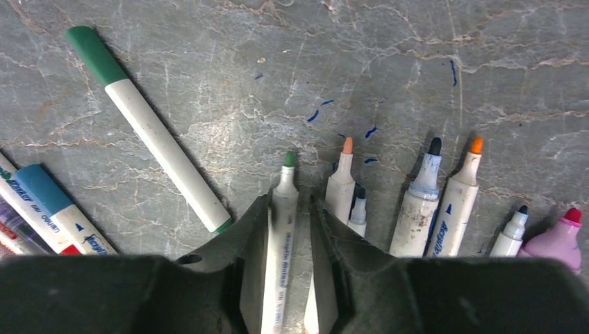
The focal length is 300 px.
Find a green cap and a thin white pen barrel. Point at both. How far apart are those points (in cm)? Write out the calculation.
Green cap: pixel (96, 57), depth: about 14.0 cm
Thin white pen barrel: pixel (139, 115), depth: about 14.4 cm
Difference in the image plane: about 3.2 cm
Depth difference = 14.4 - 14.0 = 0.4 cm
Distance = sqrt(difference in the image plane^2 + depth difference^2) = sqrt(3.2^2 + 0.4^2) = 3.2 cm
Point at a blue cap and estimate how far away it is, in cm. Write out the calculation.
Location: (35, 181)
Edge pixels: (24, 168), (61, 210)
Apparent size = sqrt((61 - 24)^2 + (210 - 168)^2) = 56 px
Real size: about 3.0 cm
Distance = focal length * real size / apparent size = 300 * 3.0 / 56 = 16.1 cm
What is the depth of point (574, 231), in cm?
12.8
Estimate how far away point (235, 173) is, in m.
0.15
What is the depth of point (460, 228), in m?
0.14
